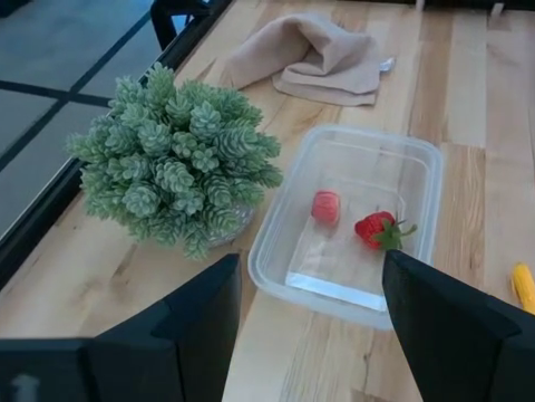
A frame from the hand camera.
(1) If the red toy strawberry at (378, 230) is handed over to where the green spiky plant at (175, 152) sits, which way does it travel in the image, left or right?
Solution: left
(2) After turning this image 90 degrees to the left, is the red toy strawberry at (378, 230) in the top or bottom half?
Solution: top
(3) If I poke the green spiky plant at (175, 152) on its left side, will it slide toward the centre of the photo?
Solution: yes
